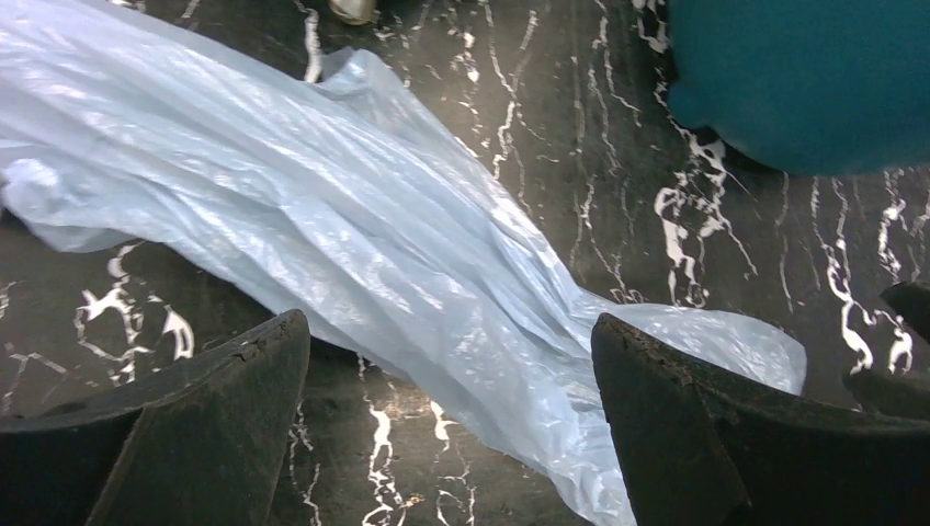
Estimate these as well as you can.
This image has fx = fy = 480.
Operator: I need the approach-axis distance from the fingertips to the trash bag @ [437, 247]. No need to be exact. Write numbers in words.
Robot: fifty-nine millimetres
